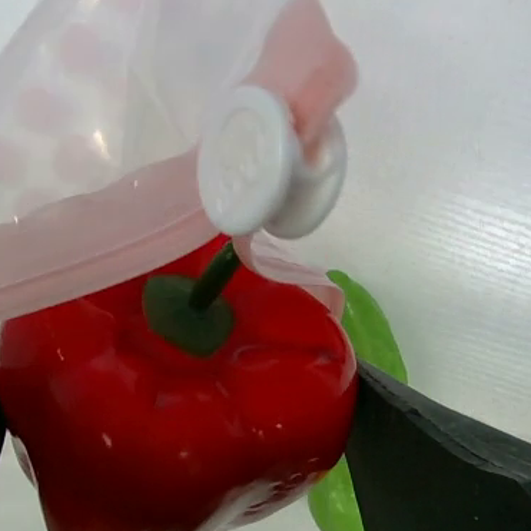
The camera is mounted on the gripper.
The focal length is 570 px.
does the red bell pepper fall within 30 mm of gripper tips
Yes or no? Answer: no
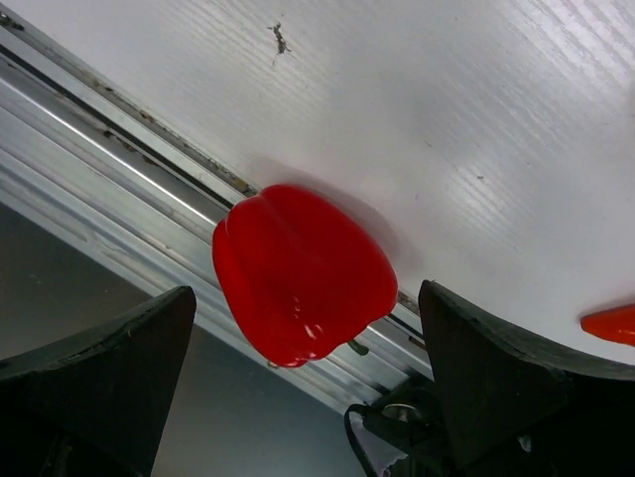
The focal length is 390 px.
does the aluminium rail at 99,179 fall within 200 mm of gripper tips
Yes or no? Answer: yes
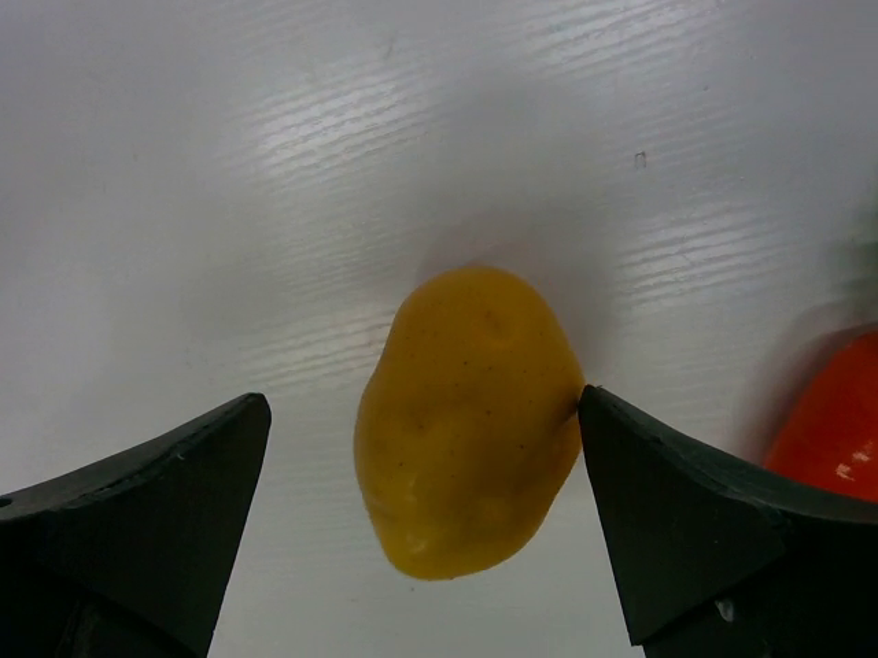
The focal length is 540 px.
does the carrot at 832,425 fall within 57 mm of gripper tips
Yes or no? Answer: no
